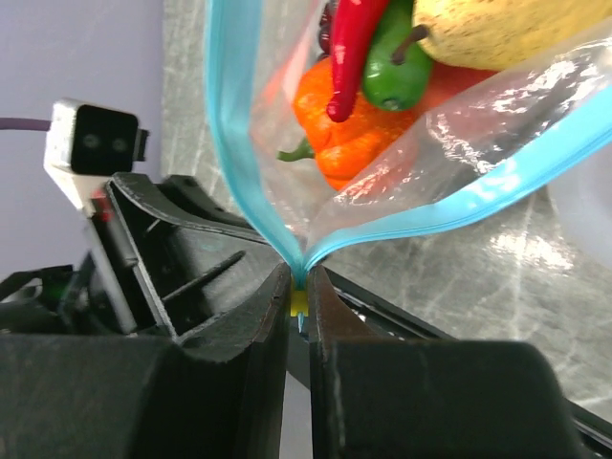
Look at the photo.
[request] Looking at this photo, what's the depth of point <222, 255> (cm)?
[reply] 17.9
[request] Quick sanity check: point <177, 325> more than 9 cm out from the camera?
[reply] Yes
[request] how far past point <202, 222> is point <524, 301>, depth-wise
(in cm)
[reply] 6.3
